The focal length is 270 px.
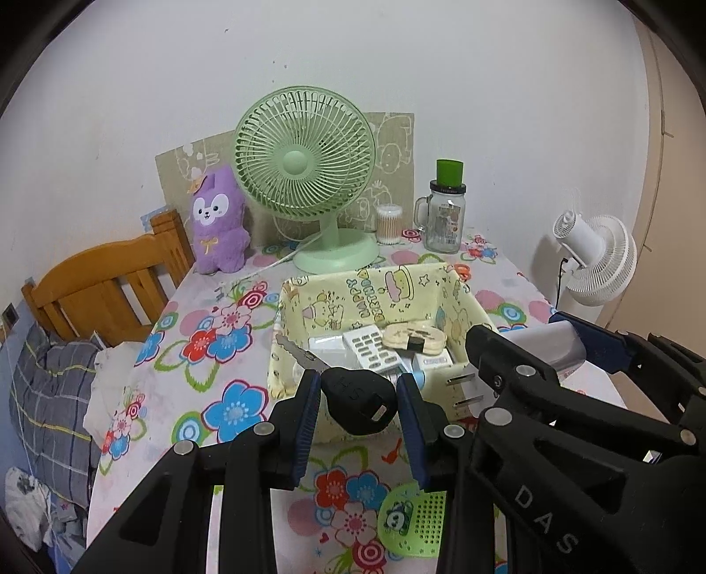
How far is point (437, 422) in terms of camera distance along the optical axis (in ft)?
0.257

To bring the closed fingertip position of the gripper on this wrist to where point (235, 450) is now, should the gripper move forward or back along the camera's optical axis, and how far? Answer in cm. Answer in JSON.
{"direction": "back", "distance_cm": 6.7}

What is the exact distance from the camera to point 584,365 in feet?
0.913

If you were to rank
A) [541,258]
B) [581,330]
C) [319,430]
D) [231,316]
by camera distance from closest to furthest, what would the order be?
1. [581,330]
2. [319,430]
3. [231,316]
4. [541,258]

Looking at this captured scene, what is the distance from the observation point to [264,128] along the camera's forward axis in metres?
0.301

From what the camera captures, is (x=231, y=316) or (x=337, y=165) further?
(x=231, y=316)

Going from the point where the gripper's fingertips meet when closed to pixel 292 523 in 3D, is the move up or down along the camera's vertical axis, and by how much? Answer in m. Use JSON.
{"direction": "down", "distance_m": 0.156}

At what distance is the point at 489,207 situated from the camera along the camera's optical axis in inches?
24.93

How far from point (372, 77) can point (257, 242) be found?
1.536 feet

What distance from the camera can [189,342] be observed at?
370 mm

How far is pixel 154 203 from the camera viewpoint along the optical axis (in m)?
0.497

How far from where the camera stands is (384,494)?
20.2 cm

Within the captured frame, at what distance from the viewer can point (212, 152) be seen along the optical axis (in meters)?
0.463

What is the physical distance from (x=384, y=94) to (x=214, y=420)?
0.651 m

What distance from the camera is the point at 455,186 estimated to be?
17.74 inches

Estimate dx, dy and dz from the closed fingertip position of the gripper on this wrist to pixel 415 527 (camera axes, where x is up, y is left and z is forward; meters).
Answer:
(-0.147, -0.050, 0.037)

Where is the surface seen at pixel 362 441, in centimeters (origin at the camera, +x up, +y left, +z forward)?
(-13.1, -0.6, 24.6)

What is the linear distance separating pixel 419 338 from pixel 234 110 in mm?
571

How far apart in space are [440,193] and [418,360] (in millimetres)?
339

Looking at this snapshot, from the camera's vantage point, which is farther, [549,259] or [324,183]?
[549,259]

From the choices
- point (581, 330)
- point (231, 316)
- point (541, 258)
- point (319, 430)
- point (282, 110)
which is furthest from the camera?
point (541, 258)

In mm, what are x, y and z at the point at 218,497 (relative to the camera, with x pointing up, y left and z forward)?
(-183, 134, 192)

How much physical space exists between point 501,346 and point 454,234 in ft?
1.480

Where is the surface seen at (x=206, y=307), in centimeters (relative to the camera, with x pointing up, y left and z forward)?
(0.1, 26.9, 43.6)

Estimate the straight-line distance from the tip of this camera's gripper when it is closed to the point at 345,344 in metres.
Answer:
0.199

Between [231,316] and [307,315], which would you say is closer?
[307,315]

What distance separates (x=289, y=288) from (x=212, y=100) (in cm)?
49.1
